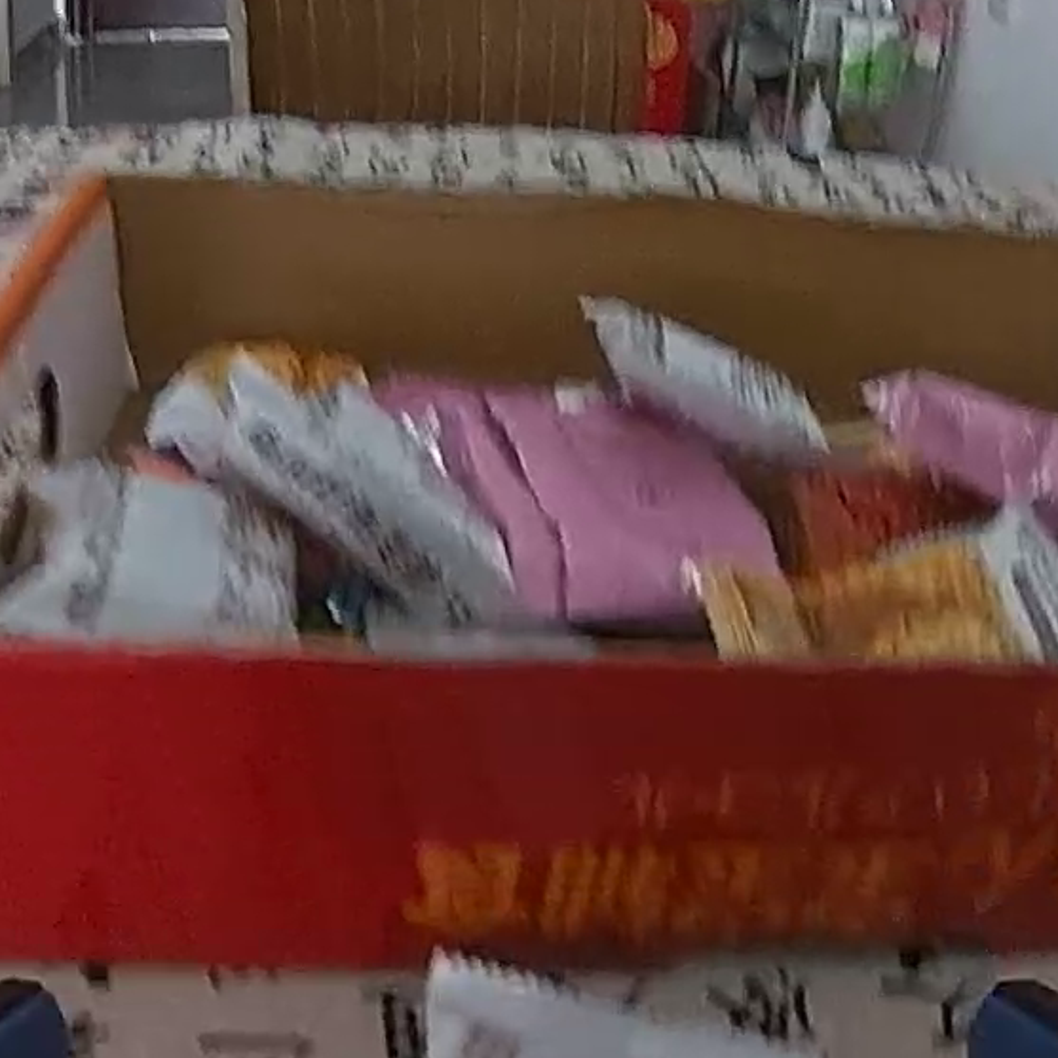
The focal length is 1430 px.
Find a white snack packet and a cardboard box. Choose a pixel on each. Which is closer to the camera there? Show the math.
White snack packet: pixel (737, 403), depth ≈ 31.1 cm
Cardboard box: pixel (105, 806), depth ≈ 20.4 cm
Depths: 20.4 < 31.1
Closer to the camera: cardboard box
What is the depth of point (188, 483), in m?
0.25
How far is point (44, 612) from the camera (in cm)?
21.2
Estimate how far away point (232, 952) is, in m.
0.23
